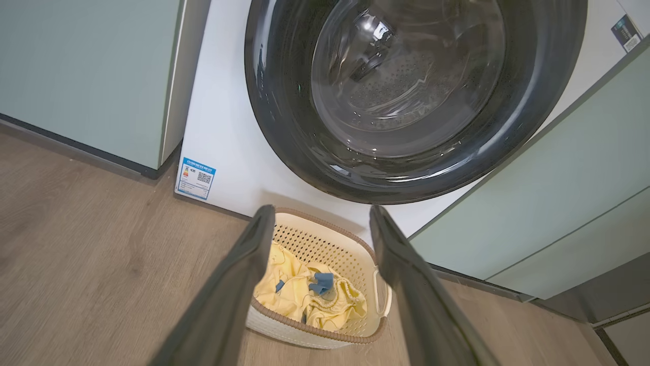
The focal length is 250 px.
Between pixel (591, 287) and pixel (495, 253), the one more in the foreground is pixel (495, 253).
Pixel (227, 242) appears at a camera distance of 59.0 cm.
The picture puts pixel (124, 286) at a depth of 44.4 cm.
